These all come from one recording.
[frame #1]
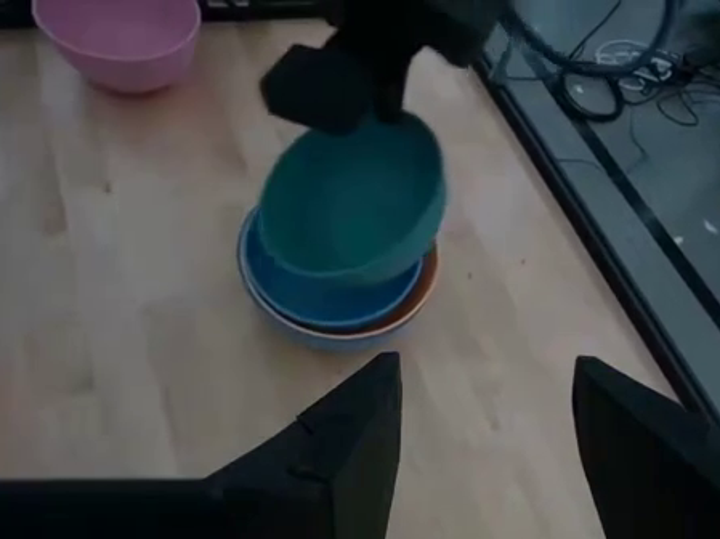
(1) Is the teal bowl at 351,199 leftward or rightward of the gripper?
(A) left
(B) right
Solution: A
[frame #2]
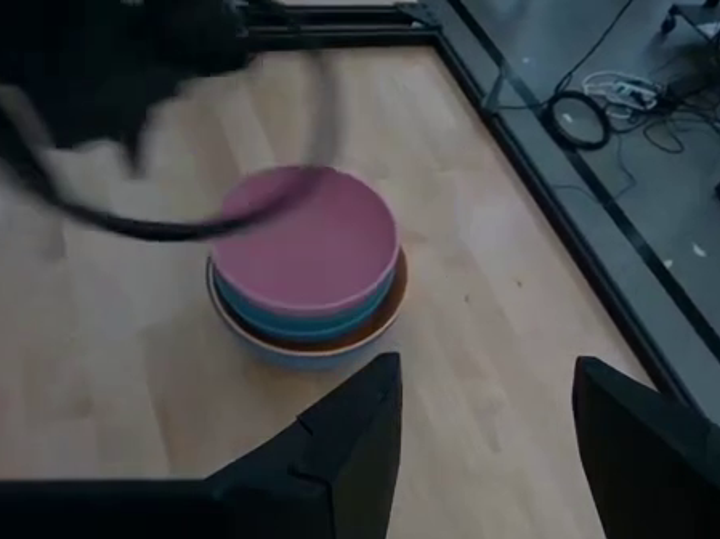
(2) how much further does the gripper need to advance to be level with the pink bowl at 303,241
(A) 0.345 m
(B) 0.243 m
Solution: A
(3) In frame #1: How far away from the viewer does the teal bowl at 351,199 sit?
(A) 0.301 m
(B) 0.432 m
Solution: B
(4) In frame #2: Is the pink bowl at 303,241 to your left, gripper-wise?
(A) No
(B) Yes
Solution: B
